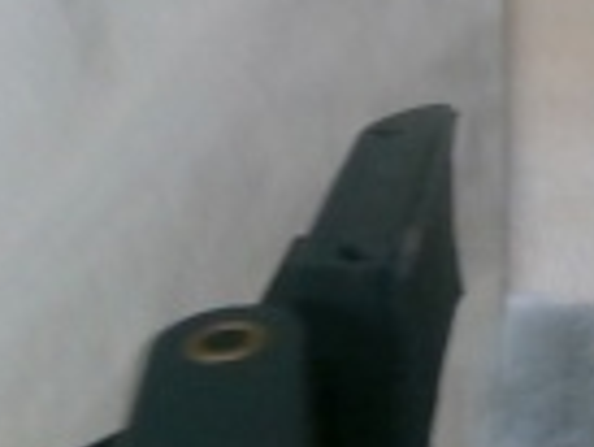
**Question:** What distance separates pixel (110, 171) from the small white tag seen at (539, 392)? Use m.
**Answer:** Around 0.081 meters.

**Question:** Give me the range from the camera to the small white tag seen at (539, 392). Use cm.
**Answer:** Around 14.6 centimeters.

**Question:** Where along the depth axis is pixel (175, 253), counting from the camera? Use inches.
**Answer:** Around 6.5 inches.

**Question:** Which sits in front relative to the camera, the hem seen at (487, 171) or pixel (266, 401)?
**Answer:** Pixel (266, 401).

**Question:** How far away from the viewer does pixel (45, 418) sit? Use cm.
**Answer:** Around 16.0 centimeters.

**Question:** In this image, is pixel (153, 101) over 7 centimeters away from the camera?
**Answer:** Yes.

